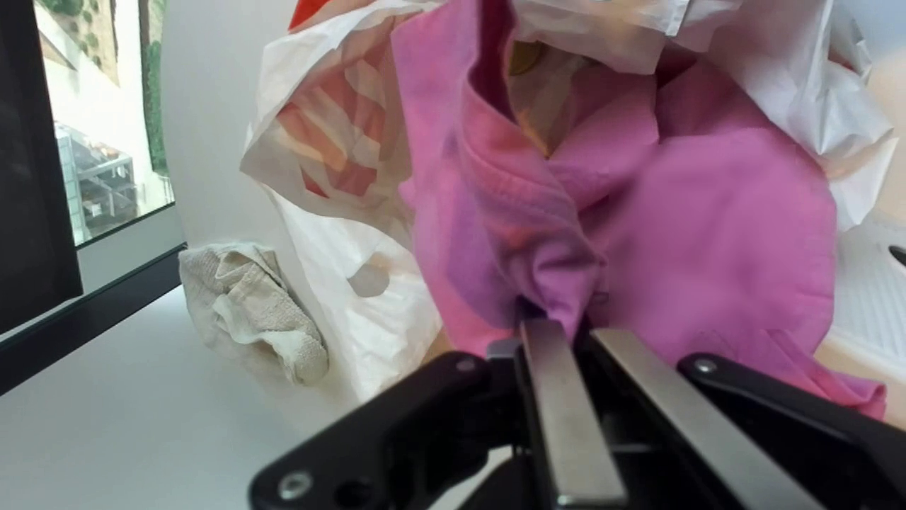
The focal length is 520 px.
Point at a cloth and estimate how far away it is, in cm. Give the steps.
Location: (253, 324)
Edges: (209, 245), (281, 373)
Size in the image = √((281 − 209)² + (373 − 245)²) = 147 px
Physical size ≈ 19.9 cm
Distance = focal length × physical size / size in the image = 520 × 19.9 / 147 = 70.4 cm
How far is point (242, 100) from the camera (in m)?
0.550
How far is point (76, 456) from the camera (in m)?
1.108
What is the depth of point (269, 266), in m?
0.645
